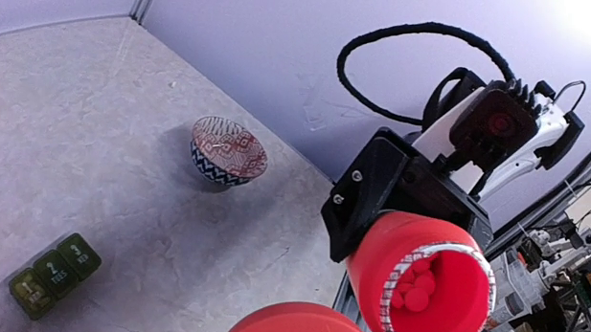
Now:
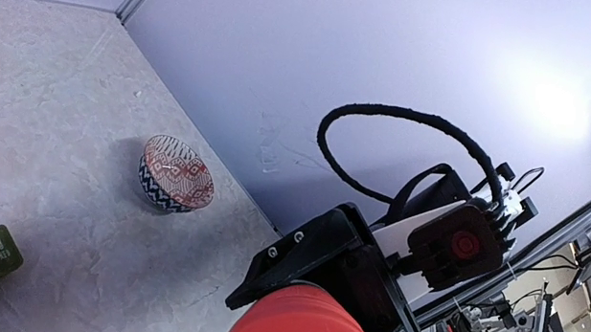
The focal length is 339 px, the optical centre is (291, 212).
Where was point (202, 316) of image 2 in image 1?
[278, 277]
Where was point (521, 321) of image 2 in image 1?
[588, 240]
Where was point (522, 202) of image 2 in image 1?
[565, 116]
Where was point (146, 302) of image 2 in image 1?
[222, 274]
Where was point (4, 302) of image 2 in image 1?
[90, 302]
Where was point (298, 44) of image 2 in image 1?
[315, 1]
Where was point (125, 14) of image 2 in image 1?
[139, 14]
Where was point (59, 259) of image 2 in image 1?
[135, 252]
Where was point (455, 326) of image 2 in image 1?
[528, 254]
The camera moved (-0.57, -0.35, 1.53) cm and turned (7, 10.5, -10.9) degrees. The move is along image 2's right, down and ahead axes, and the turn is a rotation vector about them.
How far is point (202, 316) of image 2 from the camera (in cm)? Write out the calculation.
Match in image 1: (278, 277)
Lens distortion: small
Corrected for the turn = (278, 277) rotated by (-7, -10.5, 10.9) degrees = (196, 314)
Shift in x = 196 - 202 = -6 px, too small to triangulate
Estimated depth: about 39.2 cm
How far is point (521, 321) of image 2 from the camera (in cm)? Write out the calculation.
Match in image 1: (588, 240)
Lens distortion: too large to triangulate
Estimated depth: about 70.2 cm
